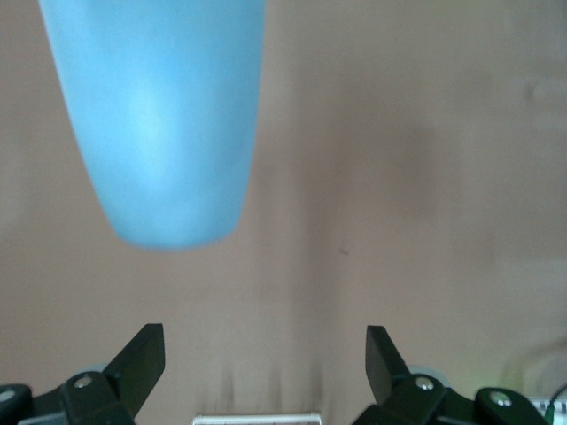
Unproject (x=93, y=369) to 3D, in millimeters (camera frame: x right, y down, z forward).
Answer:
(-342, 272, 604)

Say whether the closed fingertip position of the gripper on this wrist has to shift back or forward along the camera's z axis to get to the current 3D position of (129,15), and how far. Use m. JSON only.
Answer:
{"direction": "back", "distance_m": 0.021}

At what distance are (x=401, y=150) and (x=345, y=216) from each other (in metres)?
0.157

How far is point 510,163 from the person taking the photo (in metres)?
0.628

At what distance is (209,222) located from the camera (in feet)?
0.658

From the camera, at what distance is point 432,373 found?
625 mm

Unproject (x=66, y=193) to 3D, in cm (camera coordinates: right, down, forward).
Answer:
(-38.7, -4.0, 60.2)

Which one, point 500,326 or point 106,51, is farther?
point 500,326

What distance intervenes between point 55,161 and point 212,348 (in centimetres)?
43.2

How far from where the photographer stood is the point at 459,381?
24.69 inches

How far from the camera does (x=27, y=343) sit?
600mm

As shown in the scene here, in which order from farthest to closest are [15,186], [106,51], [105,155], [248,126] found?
[15,186] > [248,126] > [105,155] > [106,51]

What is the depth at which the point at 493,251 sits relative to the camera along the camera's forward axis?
628 mm

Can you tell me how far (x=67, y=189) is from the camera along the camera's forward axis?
602mm

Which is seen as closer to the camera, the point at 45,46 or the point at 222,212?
the point at 222,212

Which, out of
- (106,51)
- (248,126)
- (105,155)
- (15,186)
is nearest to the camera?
(106,51)

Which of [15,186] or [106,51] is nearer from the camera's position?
[106,51]

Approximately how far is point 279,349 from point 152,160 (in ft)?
1.706

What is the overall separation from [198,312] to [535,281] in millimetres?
620

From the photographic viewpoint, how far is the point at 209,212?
19.7 cm

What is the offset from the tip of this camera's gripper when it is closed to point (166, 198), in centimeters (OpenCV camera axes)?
(-5.4, -7.2, 1.9)

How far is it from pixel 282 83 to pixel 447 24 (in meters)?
0.323

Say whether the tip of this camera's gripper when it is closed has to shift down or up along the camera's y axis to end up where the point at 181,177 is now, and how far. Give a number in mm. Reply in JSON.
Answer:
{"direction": "up", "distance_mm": 83}

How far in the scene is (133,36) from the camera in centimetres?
14.7

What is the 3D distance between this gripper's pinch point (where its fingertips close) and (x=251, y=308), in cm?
46.4

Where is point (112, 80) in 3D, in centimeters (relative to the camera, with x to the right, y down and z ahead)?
(-7.9, -6.1, 15.4)

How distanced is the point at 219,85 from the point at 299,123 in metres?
0.456
